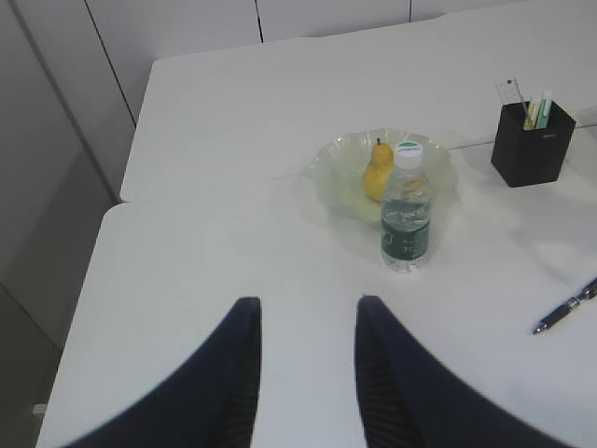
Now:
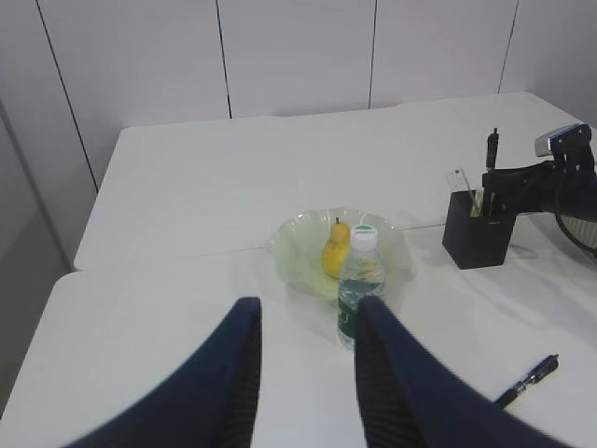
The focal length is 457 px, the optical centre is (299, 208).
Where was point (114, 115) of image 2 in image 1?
[144, 46]
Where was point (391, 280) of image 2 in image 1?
[436, 199]
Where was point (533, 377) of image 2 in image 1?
[587, 293]
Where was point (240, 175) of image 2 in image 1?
[275, 101]
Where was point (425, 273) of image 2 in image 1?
[473, 192]
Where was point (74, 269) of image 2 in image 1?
[120, 200]
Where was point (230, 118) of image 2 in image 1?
[262, 42]
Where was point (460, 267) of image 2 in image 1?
[510, 185]
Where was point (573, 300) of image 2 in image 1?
out of view
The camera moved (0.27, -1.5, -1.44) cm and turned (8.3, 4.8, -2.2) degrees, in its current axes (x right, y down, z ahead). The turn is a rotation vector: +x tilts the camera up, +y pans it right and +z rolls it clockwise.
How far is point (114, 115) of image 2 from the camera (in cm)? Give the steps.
Match in image 1: (144, 46)
Lens distortion: small
Corrected for the turn = (144, 46) rotated by (-8.3, -4.8, 2.2) degrees = (112, 107)
Disparity in y = 107 - 115 = -8 px, too small to triangulate
Depth ~ 122.7 cm
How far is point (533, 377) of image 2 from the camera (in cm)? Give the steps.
Match in image 1: (587, 293)
Lens distortion: small
Corrected for the turn = (587, 293) rotated by (-8.3, -4.8, 2.2) degrees = (541, 368)
Disparity in y = 368 - 377 = -9 px, too small to triangulate
Depth ~ 56.0 cm
